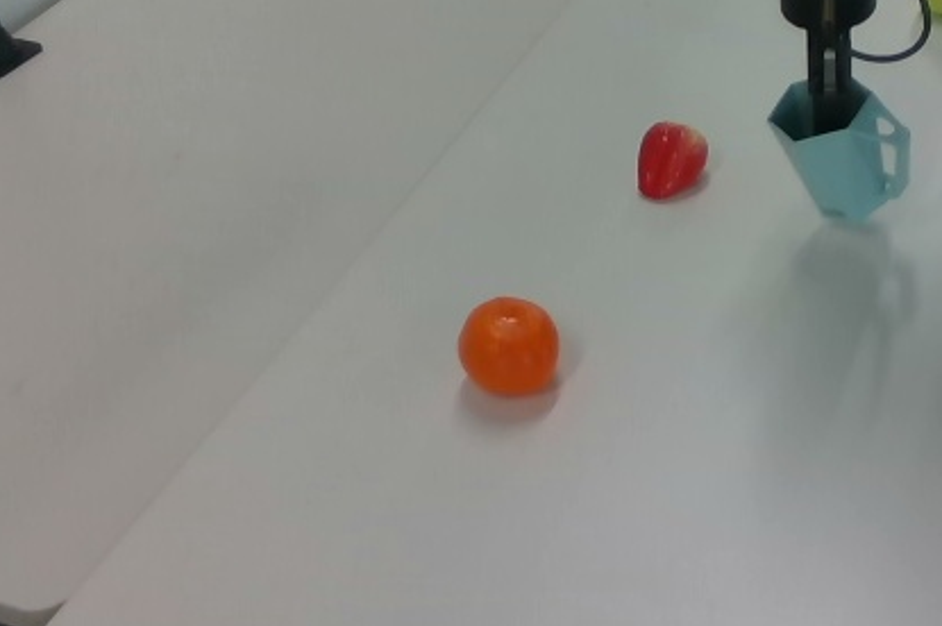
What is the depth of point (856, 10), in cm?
103.5
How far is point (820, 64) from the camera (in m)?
1.06
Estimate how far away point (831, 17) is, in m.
1.03
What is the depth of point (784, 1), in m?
1.05
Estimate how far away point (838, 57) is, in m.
1.05
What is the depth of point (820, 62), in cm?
105.6
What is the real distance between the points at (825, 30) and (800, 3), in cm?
2.8
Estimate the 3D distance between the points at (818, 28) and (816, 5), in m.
0.02
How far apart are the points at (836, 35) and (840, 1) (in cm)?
3.0
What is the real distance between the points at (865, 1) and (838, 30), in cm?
3.0
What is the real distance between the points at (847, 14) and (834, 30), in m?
0.02
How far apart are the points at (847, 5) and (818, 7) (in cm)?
2.2
